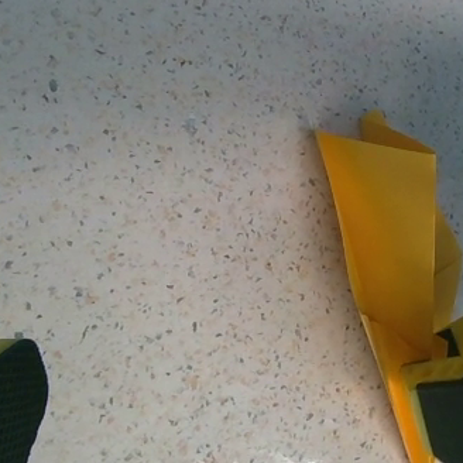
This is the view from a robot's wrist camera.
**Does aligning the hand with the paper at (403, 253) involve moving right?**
Yes

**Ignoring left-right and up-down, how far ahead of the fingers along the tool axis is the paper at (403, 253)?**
161 millimeters

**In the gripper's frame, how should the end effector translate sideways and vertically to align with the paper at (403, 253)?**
49 millimeters right; 91 millimeters down

